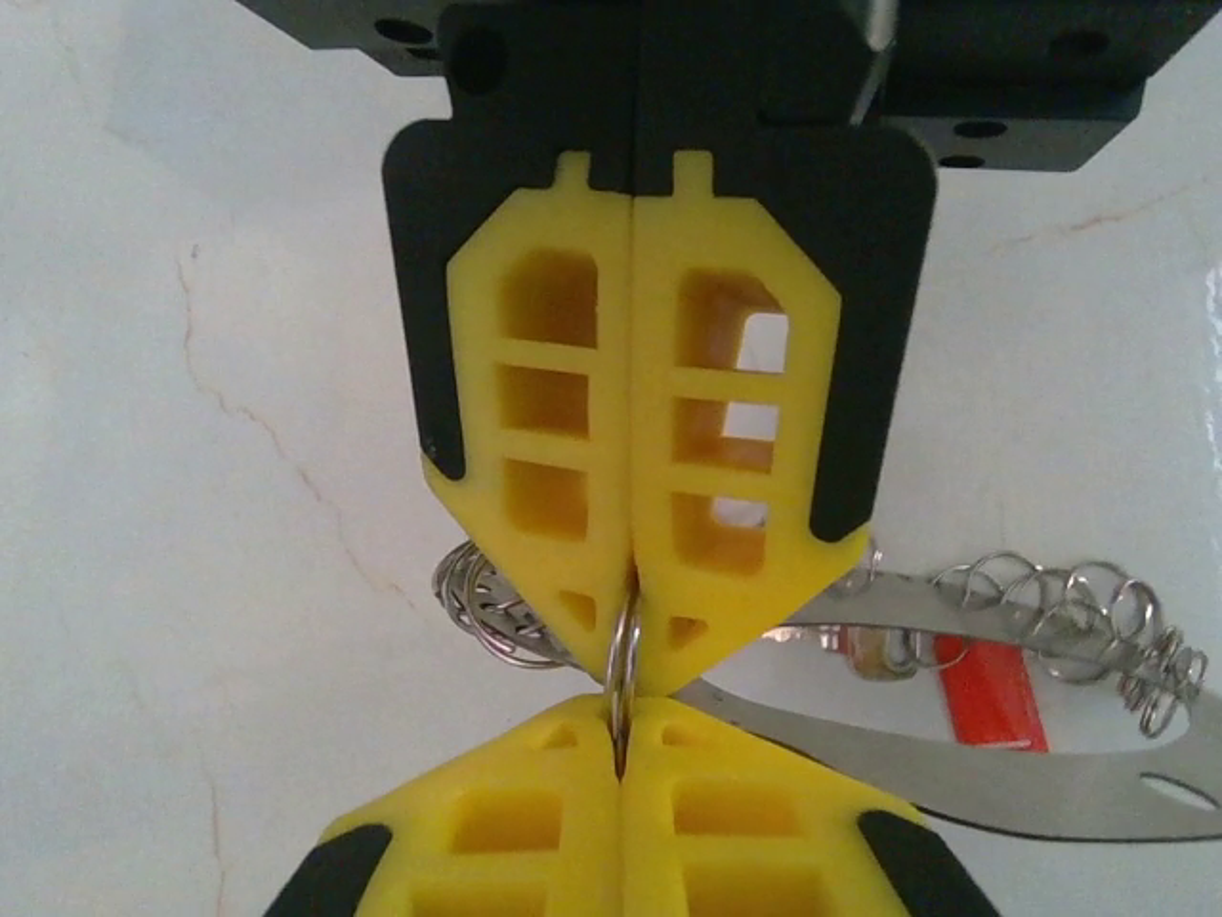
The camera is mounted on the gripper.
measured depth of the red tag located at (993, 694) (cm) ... 20.7
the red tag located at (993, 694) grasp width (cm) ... 2.2
